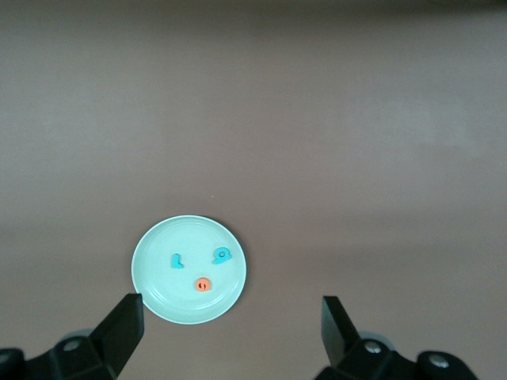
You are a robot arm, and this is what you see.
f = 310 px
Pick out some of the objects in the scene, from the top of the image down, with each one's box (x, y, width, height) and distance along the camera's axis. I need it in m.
1. light turquoise plate: [132, 215, 114, 110]; 0.554 m
2. orange button: [196, 277, 15, 15]; 0.554 m

